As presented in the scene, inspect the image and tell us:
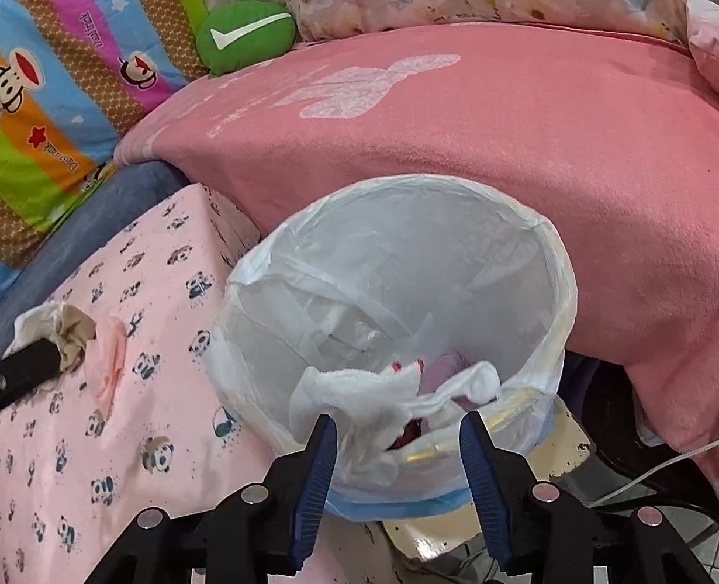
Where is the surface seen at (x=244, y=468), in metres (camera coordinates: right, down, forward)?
(-0.069, 0.099, 0.185)

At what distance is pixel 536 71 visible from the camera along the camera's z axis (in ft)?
1.23

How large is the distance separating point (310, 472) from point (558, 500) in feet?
0.21

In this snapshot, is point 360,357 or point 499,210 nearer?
point 499,210

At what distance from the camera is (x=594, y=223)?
232mm

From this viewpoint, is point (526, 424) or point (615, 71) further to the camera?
point (615, 71)

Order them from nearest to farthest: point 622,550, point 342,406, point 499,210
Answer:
point 622,550 < point 342,406 < point 499,210

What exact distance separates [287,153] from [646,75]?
50.9 centimetres

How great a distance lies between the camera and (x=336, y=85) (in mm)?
486

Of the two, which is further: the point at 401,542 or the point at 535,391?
the point at 401,542

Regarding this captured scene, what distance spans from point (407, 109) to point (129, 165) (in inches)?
36.17

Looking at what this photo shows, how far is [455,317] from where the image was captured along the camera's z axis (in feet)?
1.26

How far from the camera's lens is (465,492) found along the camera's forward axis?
0.587ft

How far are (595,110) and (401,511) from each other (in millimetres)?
395

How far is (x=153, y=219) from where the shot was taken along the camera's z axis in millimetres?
476

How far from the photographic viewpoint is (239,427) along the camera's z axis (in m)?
0.20

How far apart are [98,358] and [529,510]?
1.284 ft

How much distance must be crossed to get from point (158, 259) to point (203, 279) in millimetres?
113

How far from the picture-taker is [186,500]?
0.18 meters

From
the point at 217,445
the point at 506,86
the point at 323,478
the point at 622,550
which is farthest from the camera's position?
the point at 506,86

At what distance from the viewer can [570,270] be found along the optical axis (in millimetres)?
193

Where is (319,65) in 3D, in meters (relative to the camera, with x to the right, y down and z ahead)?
(-0.095, -0.476, 0.652)

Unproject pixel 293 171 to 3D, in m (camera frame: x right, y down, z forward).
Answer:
(-0.084, -0.152, 0.435)
